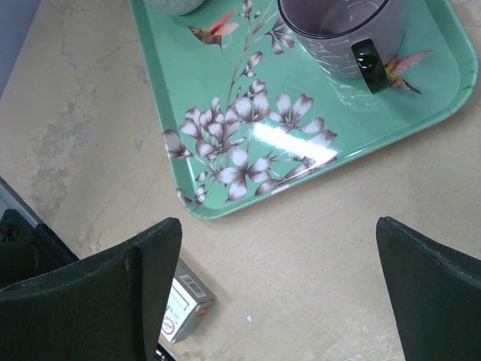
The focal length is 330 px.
Relative to the fingertips, the closer of the mug at (367, 26) and the tray at (265, 123) is the mug.
The side-to-side move that centers the gripper on the small box at (191, 300) is three inches left.
The z-distance from the camera to the small box at (191, 300) is thirteen inches.
